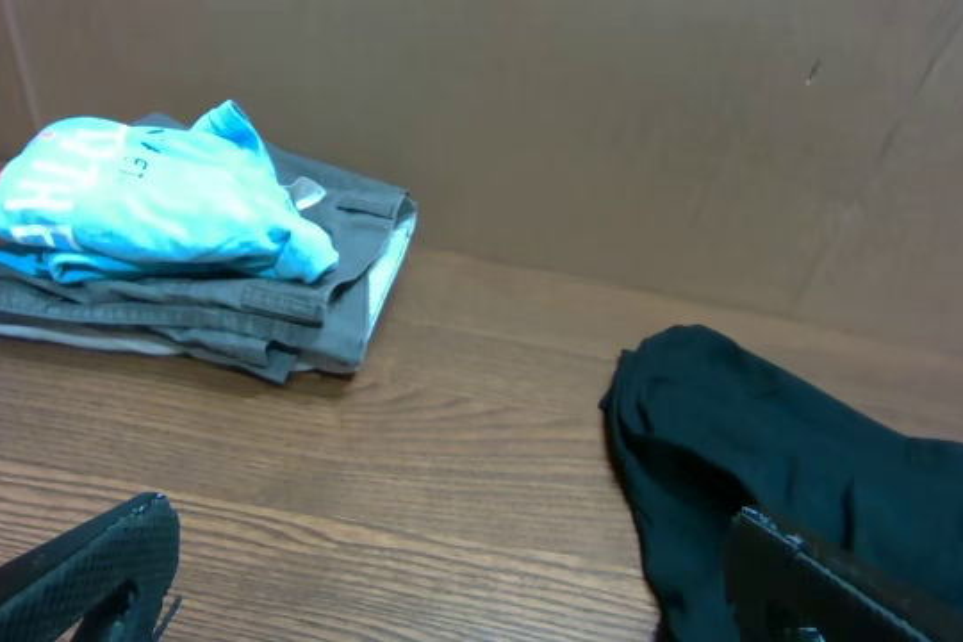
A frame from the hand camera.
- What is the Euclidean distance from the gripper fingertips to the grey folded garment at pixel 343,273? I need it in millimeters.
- 292 millimeters
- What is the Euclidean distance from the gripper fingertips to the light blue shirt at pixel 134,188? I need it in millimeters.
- 335 millimeters
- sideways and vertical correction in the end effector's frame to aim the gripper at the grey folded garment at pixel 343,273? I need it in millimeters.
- left: 73 millimeters, down: 63 millimeters
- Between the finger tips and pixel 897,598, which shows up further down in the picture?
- pixel 897,598
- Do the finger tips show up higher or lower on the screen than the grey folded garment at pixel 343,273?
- lower
